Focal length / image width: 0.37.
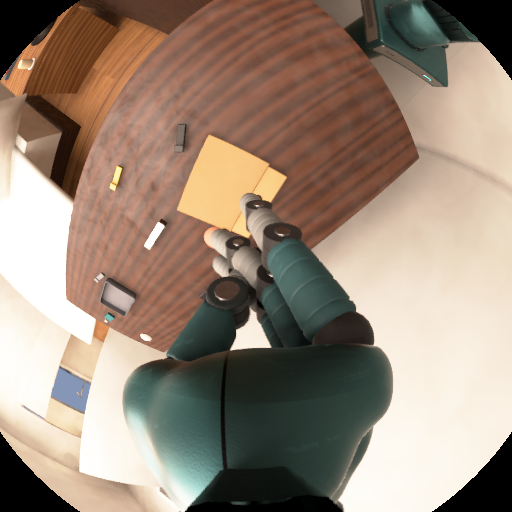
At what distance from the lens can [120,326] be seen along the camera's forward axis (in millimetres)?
608

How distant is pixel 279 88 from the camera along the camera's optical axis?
22.2cm

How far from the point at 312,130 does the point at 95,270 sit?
66.2 cm

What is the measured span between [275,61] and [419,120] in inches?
46.51

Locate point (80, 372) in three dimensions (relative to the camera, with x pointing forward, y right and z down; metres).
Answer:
(1.817, -3.169, 2.104)

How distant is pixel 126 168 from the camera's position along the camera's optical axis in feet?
0.908

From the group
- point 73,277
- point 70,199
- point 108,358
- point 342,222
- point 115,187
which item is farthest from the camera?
point 108,358

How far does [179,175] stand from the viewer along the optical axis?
1.001 feet

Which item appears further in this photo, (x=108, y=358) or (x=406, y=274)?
(x=108, y=358)

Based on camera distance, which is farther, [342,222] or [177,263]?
[177,263]

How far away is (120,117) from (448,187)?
132.1 centimetres

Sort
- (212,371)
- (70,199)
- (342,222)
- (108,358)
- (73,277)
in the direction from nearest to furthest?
1. (212,371)
2. (342,222)
3. (73,277)
4. (70,199)
5. (108,358)

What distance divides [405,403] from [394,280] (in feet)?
1.685

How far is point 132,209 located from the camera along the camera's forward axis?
1.087ft

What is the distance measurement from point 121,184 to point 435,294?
1030 millimetres

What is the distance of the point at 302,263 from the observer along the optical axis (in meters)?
0.063

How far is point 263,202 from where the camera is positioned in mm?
109

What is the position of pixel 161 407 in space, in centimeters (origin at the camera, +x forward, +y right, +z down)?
(2.7, -2.0, 3.2)

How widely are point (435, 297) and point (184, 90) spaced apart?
0.956 m

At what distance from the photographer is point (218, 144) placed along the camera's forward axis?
274mm

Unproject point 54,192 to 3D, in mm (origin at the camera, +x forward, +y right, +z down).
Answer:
(499, -1004, -316)

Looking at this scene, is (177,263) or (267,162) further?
(177,263)

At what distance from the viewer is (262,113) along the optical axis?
0.823 feet
